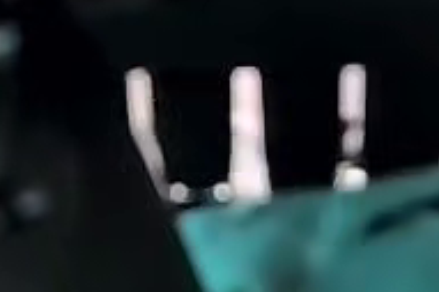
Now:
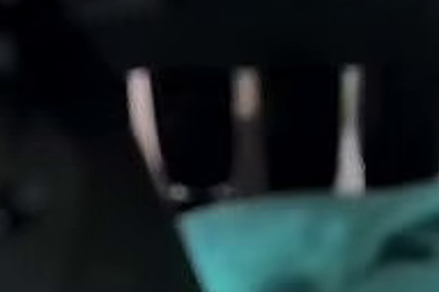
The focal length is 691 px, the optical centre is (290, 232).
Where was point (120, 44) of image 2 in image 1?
on the gripper
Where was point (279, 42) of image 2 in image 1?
on the gripper
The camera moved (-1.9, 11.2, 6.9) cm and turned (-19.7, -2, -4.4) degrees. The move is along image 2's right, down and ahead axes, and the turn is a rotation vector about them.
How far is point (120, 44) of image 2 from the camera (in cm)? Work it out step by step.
In image 1: it moves with the camera, so can't triangulate
Estimated depth ~ 6.3 cm
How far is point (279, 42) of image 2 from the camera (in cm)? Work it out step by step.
In image 1: it moves with the camera, so can't triangulate
Estimated depth ~ 6.8 cm
